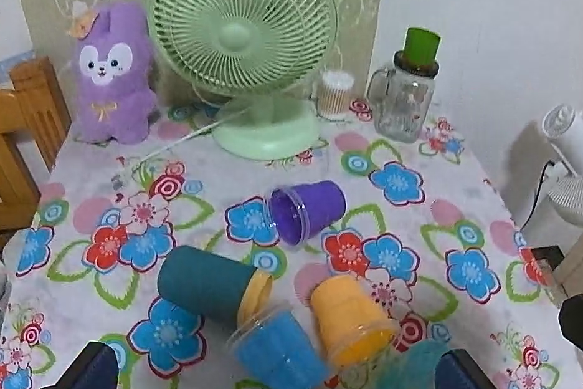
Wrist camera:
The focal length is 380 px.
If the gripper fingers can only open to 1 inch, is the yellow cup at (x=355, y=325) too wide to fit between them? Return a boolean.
True

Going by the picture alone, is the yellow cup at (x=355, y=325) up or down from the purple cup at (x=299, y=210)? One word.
Down.

